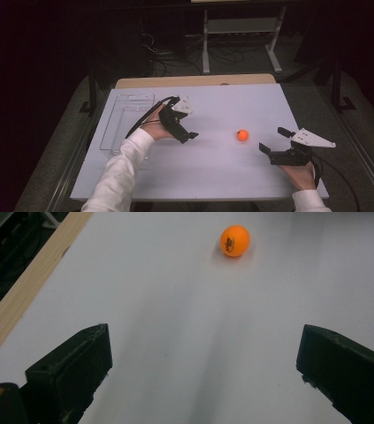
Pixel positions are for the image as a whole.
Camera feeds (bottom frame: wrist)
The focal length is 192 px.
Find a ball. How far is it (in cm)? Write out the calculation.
Pixel: (235, 241)
Edge pixels: (234, 225), (234, 257)
Size in pixels = 257 − 225 = 32 px
Physical size ≈ 4.0 cm
Distance from the camera = focal length × physical size / size in pixels = 192 × 4.0 / 32 = 24.0 cm
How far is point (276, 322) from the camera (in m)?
0.22
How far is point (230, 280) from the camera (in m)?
0.26
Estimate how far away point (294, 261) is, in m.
0.26
